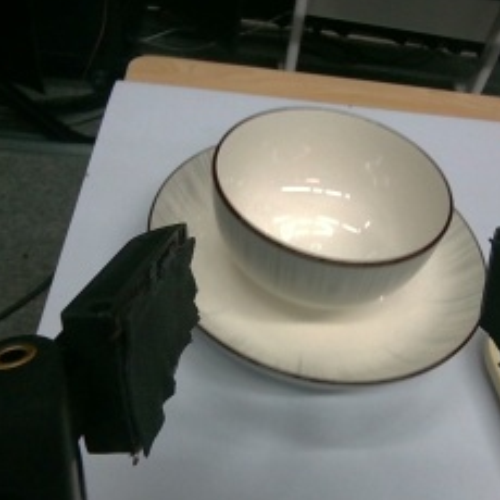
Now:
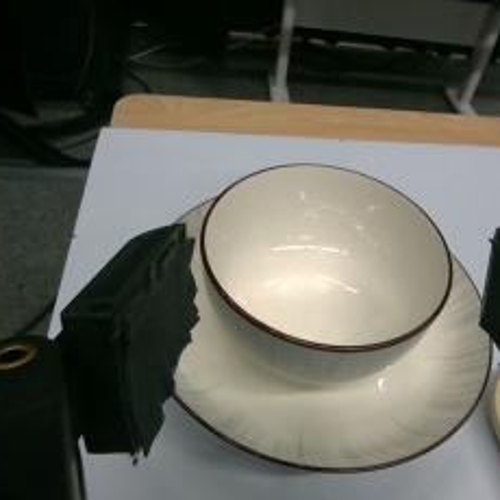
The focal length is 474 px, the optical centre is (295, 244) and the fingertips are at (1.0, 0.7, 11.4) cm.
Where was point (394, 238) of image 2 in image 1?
[398, 183]
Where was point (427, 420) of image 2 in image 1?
[420, 351]
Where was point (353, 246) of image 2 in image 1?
[357, 191]
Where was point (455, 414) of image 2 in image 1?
[449, 345]
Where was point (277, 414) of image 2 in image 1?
[278, 338]
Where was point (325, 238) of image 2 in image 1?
[331, 181]
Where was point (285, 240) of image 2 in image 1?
[294, 181]
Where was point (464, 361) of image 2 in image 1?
[459, 304]
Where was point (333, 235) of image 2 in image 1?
[339, 179]
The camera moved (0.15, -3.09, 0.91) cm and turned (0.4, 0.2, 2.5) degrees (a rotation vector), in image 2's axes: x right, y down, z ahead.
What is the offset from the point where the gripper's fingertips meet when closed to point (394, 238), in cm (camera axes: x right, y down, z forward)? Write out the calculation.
In image 1: (398, 183)
Lens distortion: small
Without the rotation = (398, 183) rotated by (-0.4, -0.2, -2.5) degrees = (393, 182)
Shift in y = 182 − 238 = -56 px
Pixels from centre = 182 − 244 = -62 px
Depth = (focal length × move down − pixels from centre × move ahead) / shift = (474 × (-3.09) − (-62) × 0.91) / (-56) = (-1464.66 − (-56.42)) / (-56) = -1408.24 / (-56) = 25.1 cm
Right of the camera = (x − centre x) × depth / focal length = (394 − 295) × 25.1 / 474 = 5.2 cm
Down from the camera = (y − centre y) × depth / focal length = (238 − 244) × 25.1 / 474 = -0.3 cm
From the fingertips = (right, down, depth) − fingertips = (5.2, -0.3, 25.1) − (1.0, 0.7, 11.4) = (4.2, -1.0, 13.7) cm
Would the fingertips close on that exact spot? no
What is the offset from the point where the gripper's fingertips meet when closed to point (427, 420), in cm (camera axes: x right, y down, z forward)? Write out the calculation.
In image 1: (420, 351)
Lens distortion: small
Without the rotation = (420, 351) rotated by (-0.4, -0.2, -2.5) degrees = (423, 349)
Shift in y = 349 − 420 = -71 px
Pixels from centre = 349 − 244 = 105 px
Depth = (focal length × move down − pixels from centre × move ahead) / shift = (474 × (-3.09) − 105 × 0.91) / (-71) = (-1464.66 − 95.55) / (-71) = -1560.21 / (-71) = 22.0 cm
Right of the camera = (x − centre x) × depth / focal length = (427 − 295) × 22.0 / 474 = 6.1 cm
Down from the camera = (y − centre y) × depth / focal length = (420 − 244) × 22.0 / 474 = 8.2 cm
From the fingertips = (right, down, depth) − fingertips = (6.1, 8.2, 22.0) − (1.0, 0.7, 11.4) = (5.1, 7.5, 10.6) cm
Would the fingertips close on that exact spot? no
